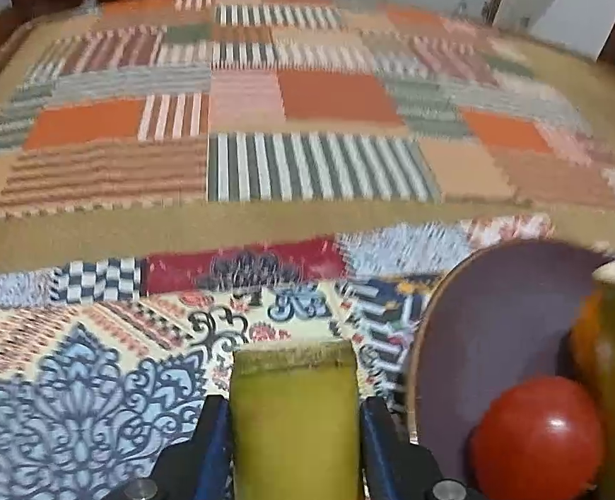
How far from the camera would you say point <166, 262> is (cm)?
Estimated at 42.7 cm.
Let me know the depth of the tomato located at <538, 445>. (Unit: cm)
Roughly 11.1 cm from the viewpoint.
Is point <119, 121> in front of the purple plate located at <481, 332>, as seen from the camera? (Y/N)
N
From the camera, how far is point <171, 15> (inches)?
Point <171, 15> sits about 33.7 in away.
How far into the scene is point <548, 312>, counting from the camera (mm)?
Depth: 187 mm.
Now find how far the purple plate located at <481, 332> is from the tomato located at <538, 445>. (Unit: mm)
66 mm
